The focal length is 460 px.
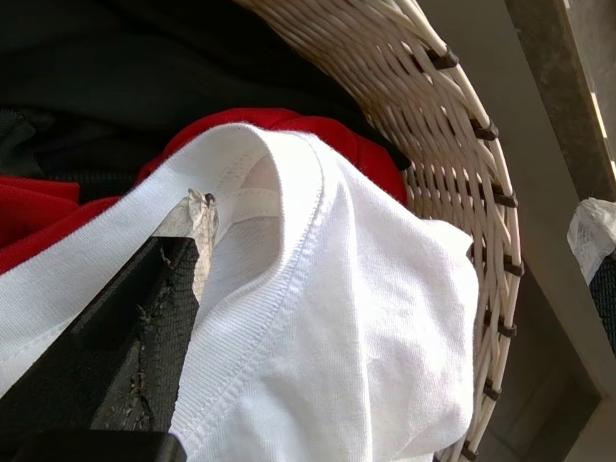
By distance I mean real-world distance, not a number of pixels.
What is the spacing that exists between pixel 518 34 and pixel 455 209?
0.198 m

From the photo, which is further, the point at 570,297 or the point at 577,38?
the point at 570,297

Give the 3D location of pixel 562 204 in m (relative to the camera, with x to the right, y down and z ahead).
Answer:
(0.289, -0.030, 0.496)

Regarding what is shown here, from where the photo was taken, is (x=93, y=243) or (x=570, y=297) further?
(x=570, y=297)

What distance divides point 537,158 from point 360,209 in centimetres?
39.5

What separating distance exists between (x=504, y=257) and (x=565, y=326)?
0.775 m

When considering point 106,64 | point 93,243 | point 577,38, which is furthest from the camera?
point 577,38

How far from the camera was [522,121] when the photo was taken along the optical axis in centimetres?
42.4

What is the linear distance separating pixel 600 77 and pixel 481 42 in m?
0.100

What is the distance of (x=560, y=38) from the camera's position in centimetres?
30.5

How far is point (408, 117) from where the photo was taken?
0.731ft

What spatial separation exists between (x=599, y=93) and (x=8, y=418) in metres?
0.396

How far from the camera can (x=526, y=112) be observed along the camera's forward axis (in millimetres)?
406

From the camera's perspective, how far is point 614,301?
8.8 centimetres

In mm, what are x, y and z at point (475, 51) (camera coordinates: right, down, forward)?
(147, -158, 393)

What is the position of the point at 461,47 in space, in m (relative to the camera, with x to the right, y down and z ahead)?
(0.137, -0.165, 0.400)

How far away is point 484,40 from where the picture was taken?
37.3cm

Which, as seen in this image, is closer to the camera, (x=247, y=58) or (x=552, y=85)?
(x=247, y=58)

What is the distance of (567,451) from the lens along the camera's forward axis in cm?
103.6

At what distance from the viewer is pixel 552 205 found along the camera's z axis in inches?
20.22

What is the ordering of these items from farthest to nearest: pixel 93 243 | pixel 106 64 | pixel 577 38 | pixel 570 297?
pixel 570 297
pixel 577 38
pixel 106 64
pixel 93 243

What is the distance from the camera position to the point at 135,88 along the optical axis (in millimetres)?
175

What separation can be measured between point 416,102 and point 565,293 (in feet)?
2.149
